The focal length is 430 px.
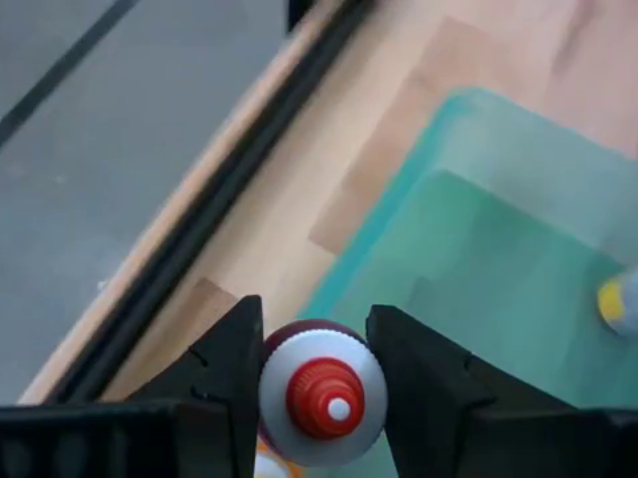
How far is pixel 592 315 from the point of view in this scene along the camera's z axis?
0.859ft

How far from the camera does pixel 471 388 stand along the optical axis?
6.6 cm

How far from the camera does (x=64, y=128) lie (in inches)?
51.32

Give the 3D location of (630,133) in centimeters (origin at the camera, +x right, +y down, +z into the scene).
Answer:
(21.0, -7.2, 30.9)

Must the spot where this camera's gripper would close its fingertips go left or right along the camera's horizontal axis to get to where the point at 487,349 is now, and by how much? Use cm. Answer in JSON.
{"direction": "right", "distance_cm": 9.5}

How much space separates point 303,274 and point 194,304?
6.9cm

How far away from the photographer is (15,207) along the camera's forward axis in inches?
47.38

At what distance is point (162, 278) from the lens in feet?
0.807

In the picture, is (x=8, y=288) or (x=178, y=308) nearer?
(x=178, y=308)

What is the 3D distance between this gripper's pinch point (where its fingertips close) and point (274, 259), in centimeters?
16.2

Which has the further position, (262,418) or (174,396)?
(262,418)

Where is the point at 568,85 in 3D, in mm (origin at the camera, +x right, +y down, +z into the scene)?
(178, -110, 324)

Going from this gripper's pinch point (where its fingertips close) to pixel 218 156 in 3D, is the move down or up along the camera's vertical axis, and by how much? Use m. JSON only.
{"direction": "up", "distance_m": 0.075}

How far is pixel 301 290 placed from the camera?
0.262 meters

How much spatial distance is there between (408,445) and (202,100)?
1405 millimetres

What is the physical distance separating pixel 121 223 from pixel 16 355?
1.439ft

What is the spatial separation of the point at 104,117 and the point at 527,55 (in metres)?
1.320

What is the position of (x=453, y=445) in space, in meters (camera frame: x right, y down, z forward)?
(0.021, 0.032, 0.068)

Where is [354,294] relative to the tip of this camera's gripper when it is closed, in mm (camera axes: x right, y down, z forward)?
(20, 13, 153)

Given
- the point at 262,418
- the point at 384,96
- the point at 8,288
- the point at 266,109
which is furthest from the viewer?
the point at 8,288

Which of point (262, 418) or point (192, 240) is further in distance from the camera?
point (192, 240)

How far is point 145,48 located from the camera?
1.430 metres

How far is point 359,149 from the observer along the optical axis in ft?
0.984

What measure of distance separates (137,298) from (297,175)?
0.422 ft

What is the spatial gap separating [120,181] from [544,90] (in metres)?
1.188

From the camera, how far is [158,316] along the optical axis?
253mm

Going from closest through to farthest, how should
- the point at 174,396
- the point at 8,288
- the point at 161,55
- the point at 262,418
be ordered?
the point at 174,396 → the point at 262,418 → the point at 8,288 → the point at 161,55
